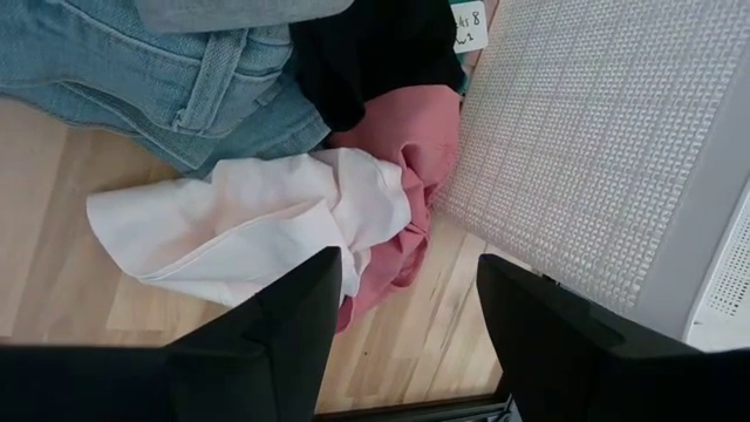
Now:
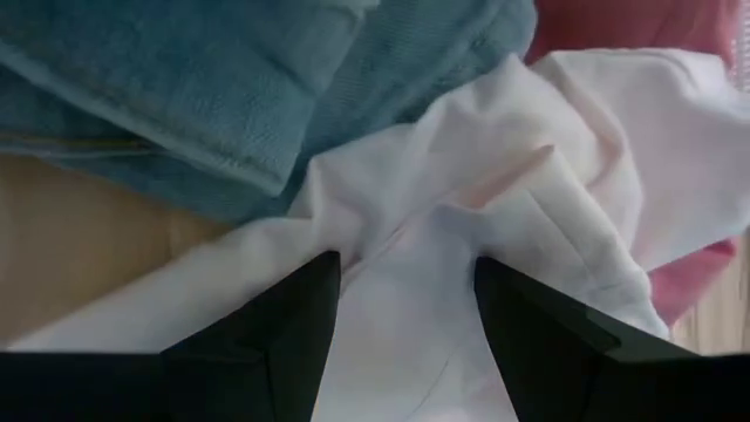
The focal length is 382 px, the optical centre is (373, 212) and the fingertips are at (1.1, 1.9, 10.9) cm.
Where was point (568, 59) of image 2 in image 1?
[345, 153]
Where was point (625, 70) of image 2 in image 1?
[360, 167]
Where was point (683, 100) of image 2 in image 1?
[375, 186]
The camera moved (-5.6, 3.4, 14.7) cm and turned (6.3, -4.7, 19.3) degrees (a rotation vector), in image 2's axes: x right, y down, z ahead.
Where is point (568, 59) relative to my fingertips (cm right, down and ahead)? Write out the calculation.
Same point in image 1: (345, 153)
Lens distortion: small
Without the rotation = (345, 153) rotated by (-6.3, 4.7, -19.3) degrees = (365, 202)
Parallax in x = 365 - 568 = -203 px
Pixels from centre = 365 - 373 = -8 px
Depth = (focal length * move right - pixels from centre * move ahead) / parallax = (382 * (-5.6) - (-8) * 14.7) / (-203) = (-2139.2 - (-117.6)) / (-203) = -2021.6 / (-203) = 10.0 cm
Right of the camera: about 5.2 cm
Down from the camera: about -4.1 cm
Offset = (right, down, depth) - fingertips = (5.2, -4.1, 10.0) - (1.1, 1.9, 10.9) = (4.1, -6.0, -0.9) cm
If I closed now, would that point be between the fingertips? no
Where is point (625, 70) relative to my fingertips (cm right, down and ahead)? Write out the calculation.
Same point in image 1: (360, 167)
Lens distortion: small
Without the rotation = (360, 167) rotated by (-6.3, 4.7, -19.3) degrees = (384, 210)
Parallax in x = 384 - 625 = -241 px
Pixels from centre = 384 - 373 = 11 px
Depth = (focal length * move right - pixels from centre * move ahead) / parallax = (382 * (-5.6) - 11 * 14.7) / (-241) = (-2139.2 - 161.7) / (-241) = -2300.9 / (-241) = 9.5 cm
Right of the camera = (x - centre x) * depth / focal length = (625 - 373) * 9.5 / 382 = 6.3 cm
Down from the camera = (y - centre y) * depth / focal length = (70 - 212) * 9.5 / 382 = -3.5 cm
Offset = (right, down, depth) - fingertips = (6.3, -3.5, 9.5) - (1.1, 1.9, 10.9) = (5.2, -5.4, -1.4) cm
If I closed now, would that point be between the fingertips? no
